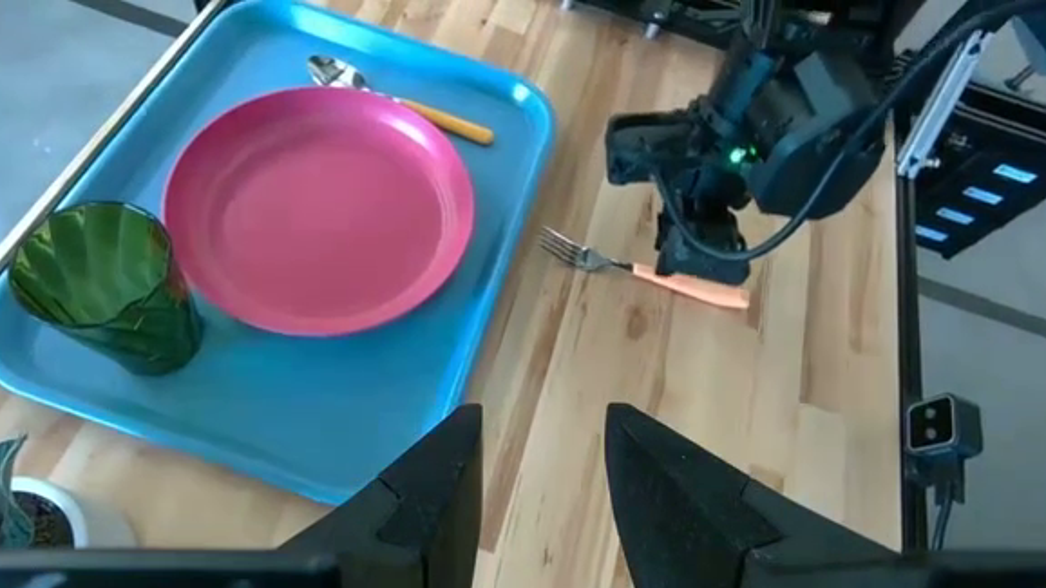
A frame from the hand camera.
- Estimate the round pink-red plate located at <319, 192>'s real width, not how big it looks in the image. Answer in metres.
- 0.249 metres.
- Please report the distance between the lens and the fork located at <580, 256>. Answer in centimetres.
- 54.9 centimetres.
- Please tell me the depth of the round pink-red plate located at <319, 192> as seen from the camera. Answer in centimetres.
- 52.2 centimetres.
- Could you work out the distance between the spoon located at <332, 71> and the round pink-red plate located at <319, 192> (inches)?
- 5.5 inches.
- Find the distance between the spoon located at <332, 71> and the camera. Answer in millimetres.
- 570 millimetres.
